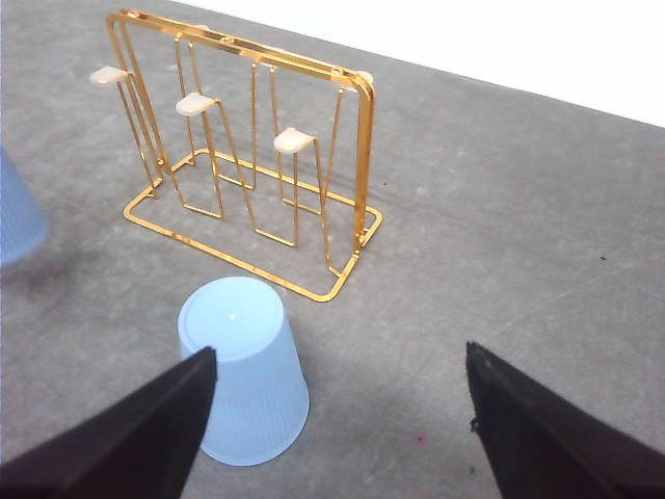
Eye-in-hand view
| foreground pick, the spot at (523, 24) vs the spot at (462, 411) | the spot at (462, 411) |
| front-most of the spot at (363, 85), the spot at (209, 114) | the spot at (363, 85) |
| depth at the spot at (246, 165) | 52.1 cm |
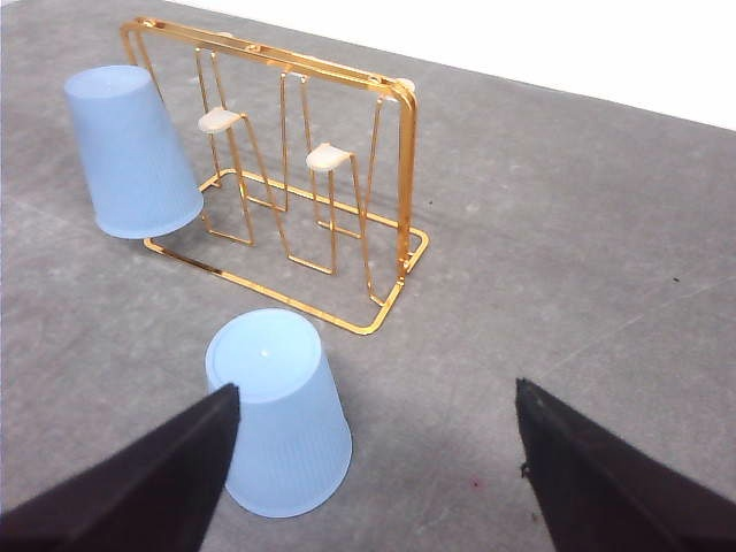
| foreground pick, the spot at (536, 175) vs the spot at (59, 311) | the spot at (59, 311) |
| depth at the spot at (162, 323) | 40.3 cm |
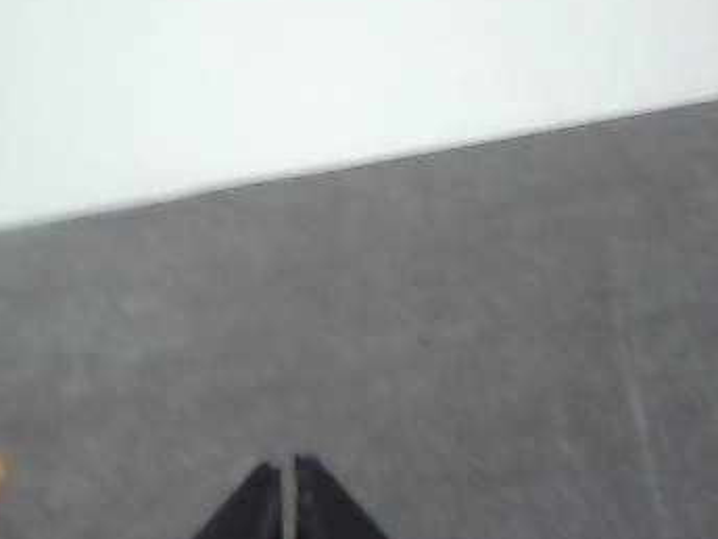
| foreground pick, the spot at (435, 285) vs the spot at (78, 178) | the spot at (435, 285) |
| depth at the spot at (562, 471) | 36.7 cm |
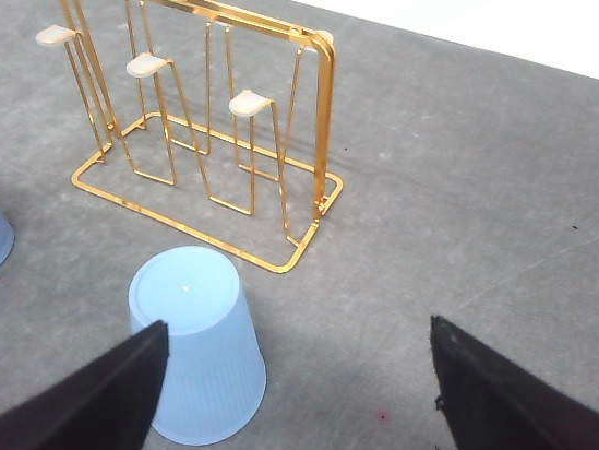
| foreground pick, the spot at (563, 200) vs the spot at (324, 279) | the spot at (324, 279) |
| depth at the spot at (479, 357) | 10.3 cm |
